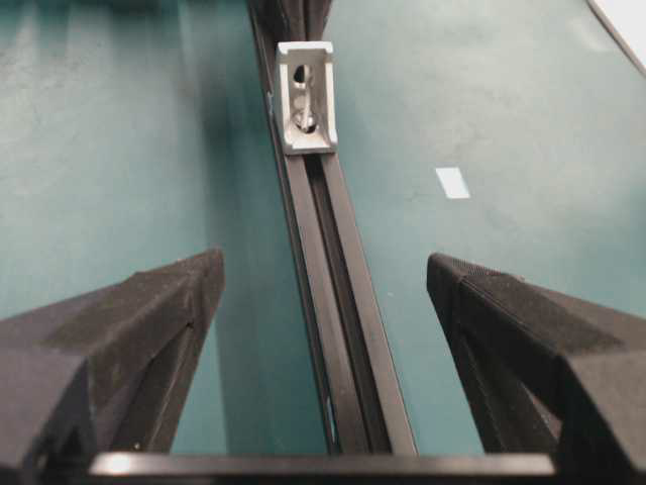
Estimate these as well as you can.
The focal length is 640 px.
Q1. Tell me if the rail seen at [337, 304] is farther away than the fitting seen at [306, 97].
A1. No

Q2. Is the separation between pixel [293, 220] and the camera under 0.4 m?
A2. Yes

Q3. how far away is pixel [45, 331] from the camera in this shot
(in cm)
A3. Approx. 10.5 cm

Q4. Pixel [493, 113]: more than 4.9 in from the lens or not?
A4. Yes

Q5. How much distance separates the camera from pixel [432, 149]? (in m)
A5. Approx. 0.289 m

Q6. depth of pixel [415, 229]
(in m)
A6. Approx. 0.258 m

